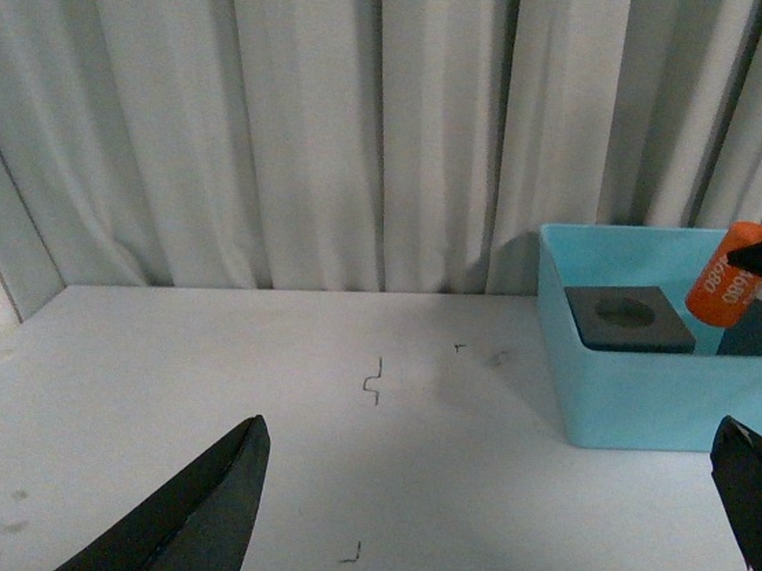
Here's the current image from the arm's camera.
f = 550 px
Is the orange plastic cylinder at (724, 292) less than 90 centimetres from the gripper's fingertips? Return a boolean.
true
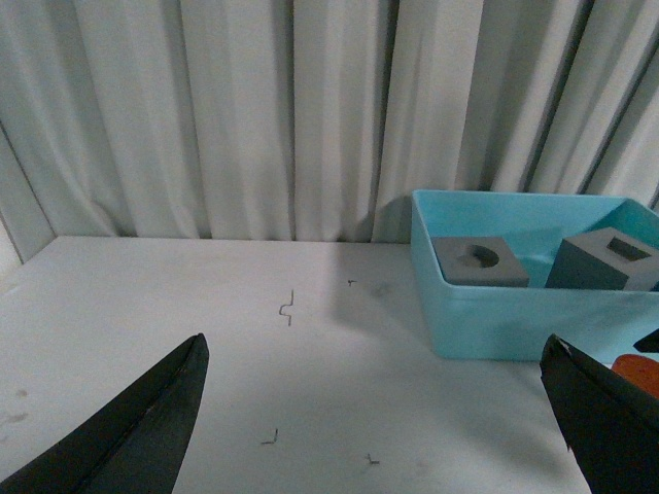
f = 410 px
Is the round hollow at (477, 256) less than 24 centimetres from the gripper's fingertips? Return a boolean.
false
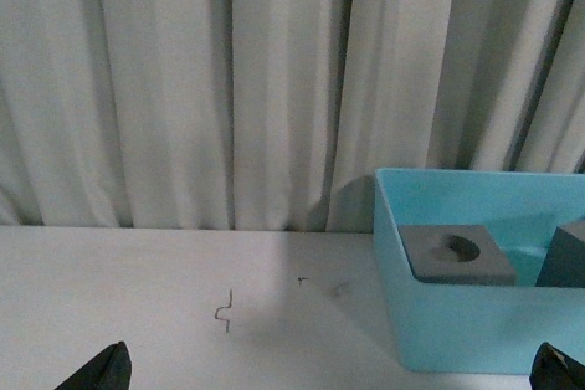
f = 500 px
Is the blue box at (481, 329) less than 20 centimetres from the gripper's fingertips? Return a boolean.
false
